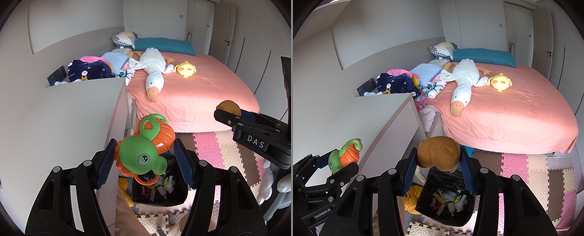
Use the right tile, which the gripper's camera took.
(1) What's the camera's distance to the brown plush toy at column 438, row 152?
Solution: The range from the camera to the brown plush toy at column 438, row 152 is 94 mm.
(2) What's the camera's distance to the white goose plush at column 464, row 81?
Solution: The range from the camera to the white goose plush at column 464, row 81 is 862 mm.
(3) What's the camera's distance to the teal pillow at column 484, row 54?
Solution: The range from the camera to the teal pillow at column 484, row 54 is 1459 mm.
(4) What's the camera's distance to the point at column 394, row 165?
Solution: The range from the camera to the point at column 394, row 165 is 377 mm.
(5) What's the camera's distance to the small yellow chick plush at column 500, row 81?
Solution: The range from the camera to the small yellow chick plush at column 500, row 81 is 837 mm.
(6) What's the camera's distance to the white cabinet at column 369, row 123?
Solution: The range from the camera to the white cabinet at column 369, row 123 is 338 mm.
